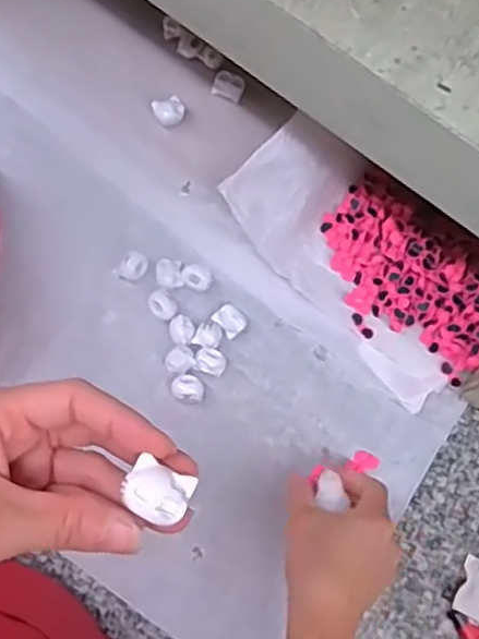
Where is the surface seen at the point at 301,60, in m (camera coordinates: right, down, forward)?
(0.029, -0.127, 0.346)

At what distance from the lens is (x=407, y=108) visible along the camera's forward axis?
32.6 cm

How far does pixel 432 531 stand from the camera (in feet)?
1.857

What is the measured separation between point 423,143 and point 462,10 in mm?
63

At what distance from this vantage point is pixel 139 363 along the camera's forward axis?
0.568m

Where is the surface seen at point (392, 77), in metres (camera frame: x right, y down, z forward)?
(0.068, -0.110, 0.325)

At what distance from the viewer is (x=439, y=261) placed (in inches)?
22.85

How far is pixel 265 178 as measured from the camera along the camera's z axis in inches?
21.14

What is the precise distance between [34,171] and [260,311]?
0.234 meters

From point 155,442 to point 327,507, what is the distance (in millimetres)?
250

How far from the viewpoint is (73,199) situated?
597 millimetres

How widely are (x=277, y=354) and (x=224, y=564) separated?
0.172m

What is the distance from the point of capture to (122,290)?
1.909 ft

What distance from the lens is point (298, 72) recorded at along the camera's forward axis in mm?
353

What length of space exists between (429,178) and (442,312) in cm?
24.0

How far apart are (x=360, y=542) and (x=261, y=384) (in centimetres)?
16.6

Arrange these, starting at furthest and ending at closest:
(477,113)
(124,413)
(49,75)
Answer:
1. (49,75)
2. (477,113)
3. (124,413)

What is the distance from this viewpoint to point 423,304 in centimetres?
57.2

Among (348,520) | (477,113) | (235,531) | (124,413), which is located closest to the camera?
(124,413)

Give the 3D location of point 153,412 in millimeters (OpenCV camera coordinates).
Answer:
(-71, 76, 564)

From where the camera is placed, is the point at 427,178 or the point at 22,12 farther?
the point at 22,12

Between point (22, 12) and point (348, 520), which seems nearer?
point (348, 520)

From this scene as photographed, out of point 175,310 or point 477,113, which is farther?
point 175,310
